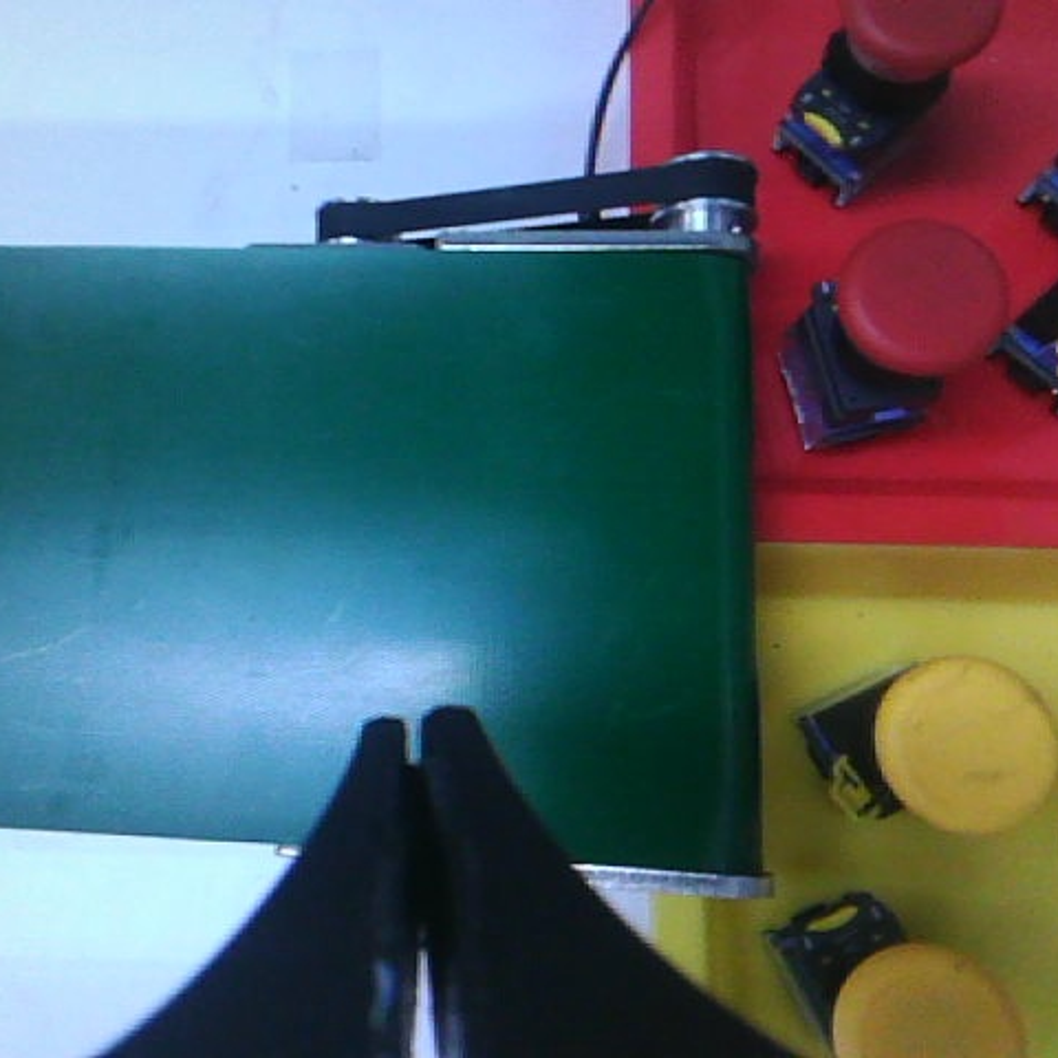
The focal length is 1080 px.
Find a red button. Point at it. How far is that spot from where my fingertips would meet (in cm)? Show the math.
Where the fingertips would meet: at (437, 801), depth: about 11.7 cm
Red button: at (924, 296), depth: about 25.5 cm
Forward = object depth - fingertip depth = 25.5 - 11.7 = 13.8 cm
Right of the fingertips: about 11.7 cm
Down from the fingertips: about -8.0 cm
Straight-line distance = sqrt(forward^2 + right^2 + down^2) = sqrt(13.8^2 + 11.7^2 + (-8.0)^2) = 19.8 cm
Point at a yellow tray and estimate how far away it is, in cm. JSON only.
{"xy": [1017, 898], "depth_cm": 29.8}
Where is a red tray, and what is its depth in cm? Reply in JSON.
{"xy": [997, 472], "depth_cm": 31.8}
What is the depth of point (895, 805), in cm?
27.3
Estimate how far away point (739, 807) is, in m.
0.248
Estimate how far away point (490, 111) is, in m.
0.360
